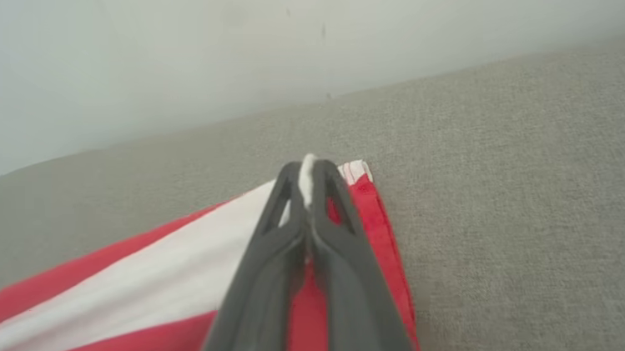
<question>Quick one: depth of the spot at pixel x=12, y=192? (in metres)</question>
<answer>0.518 metres</answer>
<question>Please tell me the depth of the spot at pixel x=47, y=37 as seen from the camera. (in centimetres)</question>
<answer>58.3 centimetres</answer>
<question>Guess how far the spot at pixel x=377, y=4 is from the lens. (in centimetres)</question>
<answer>45.4 centimetres</answer>
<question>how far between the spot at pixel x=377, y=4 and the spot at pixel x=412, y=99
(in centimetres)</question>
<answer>17.1 centimetres</answer>
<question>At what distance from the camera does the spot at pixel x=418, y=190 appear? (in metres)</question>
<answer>0.259 metres</answer>
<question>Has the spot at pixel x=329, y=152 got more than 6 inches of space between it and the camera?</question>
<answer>Yes</answer>
